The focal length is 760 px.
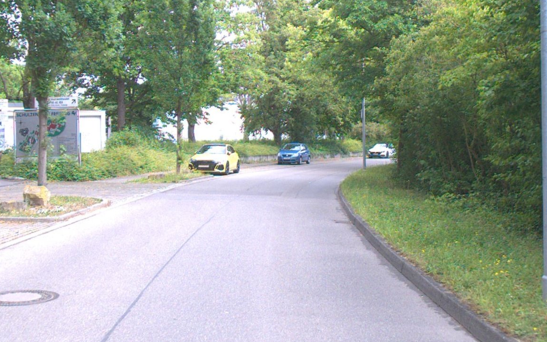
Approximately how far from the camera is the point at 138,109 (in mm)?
46592

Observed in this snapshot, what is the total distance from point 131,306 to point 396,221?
644cm

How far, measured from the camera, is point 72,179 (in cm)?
2922

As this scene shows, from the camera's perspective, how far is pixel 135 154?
120ft

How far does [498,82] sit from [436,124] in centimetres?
837

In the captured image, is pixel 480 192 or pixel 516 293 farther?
pixel 480 192

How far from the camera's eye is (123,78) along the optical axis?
4217 centimetres

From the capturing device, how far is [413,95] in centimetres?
1986

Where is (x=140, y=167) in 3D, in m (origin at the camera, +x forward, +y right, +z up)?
(35.66, -6.23, 0.16)

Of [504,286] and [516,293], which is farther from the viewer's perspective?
[504,286]

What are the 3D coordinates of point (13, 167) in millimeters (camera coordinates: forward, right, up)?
(30050, -10304, 141)

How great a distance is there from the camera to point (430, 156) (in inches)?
778

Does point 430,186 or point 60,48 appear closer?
point 60,48

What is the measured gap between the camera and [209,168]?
35.5m

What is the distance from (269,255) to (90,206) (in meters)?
7.72

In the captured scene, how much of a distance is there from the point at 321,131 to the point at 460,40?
61.3 meters

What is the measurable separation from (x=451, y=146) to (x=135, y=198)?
880 centimetres

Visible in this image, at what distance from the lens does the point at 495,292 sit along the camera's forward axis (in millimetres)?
6928

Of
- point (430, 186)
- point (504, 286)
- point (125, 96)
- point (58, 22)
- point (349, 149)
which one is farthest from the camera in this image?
point (349, 149)

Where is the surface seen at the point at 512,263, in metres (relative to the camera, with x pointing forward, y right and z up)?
(7.91, 2.43, -0.90)

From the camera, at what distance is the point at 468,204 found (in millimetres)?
16767

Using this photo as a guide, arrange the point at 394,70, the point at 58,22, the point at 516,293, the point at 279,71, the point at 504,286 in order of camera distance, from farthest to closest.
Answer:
the point at 279,71
the point at 394,70
the point at 58,22
the point at 504,286
the point at 516,293

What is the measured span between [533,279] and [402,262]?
2455 millimetres
